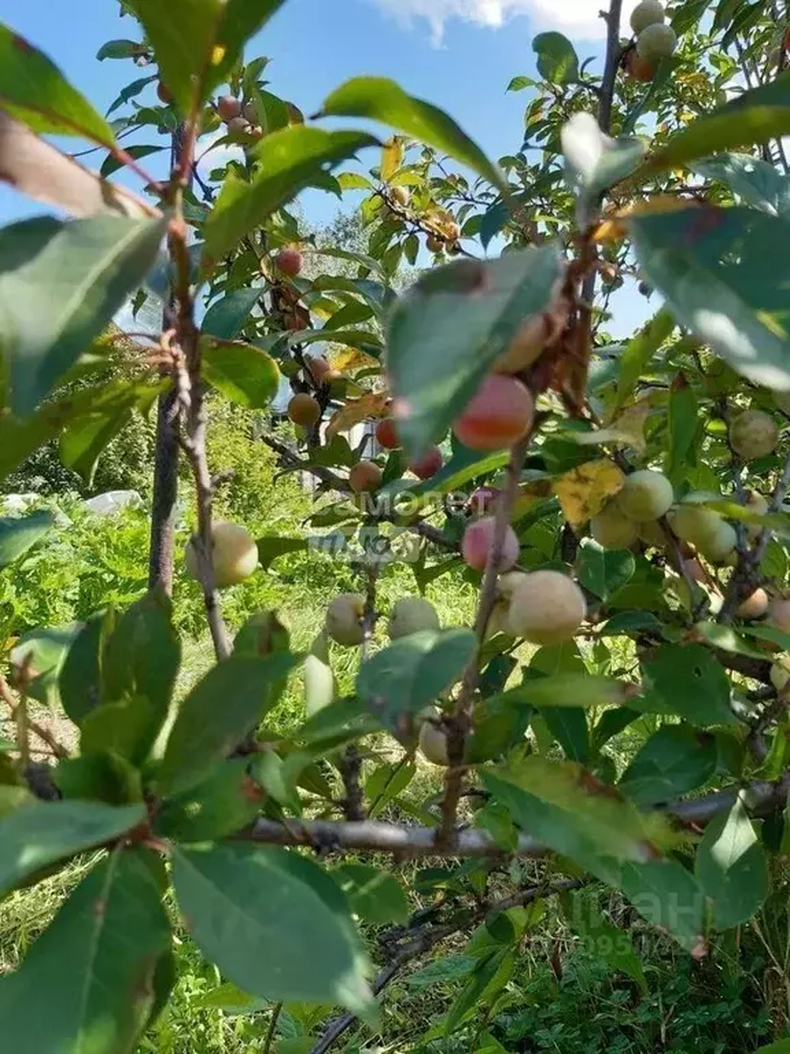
The green unripe fruit at [546, 608] or the red-blushed fruit at [495, 415]: which one is nearer the camera?
1. the green unripe fruit 2. the red-blushed fruit
Answer:
2
Depth of the green leaf at [458, 334] from the viewer?
1. 22.3 in 2. 13.8 in
Answer:
2
how about the brown branch at [473, 675], is it farther than 40 in from the camera
1. Yes 2. No
Answer:
2
What distance is the surface at [686, 253] from the camera at?
1. 7.9 in 2. 15.3 in
Answer:
2
please estimate depth for the surface at [33, 305]
1. 14.8 in 2. 54.8 in 3. 105.3 in 4. 28.5 in
Answer:
1
What's the distance from my viewpoint to the surface at [698, 282]?
1. 23.0 in 2. 15.3 in
Answer:
2
what is distance between the green unripe fruit at [546, 608] and the green leaf at [458, 334]
1. 1.9 in 2. 3.6 in 3. 6.7 in 4. 12.5 in
Answer:
3
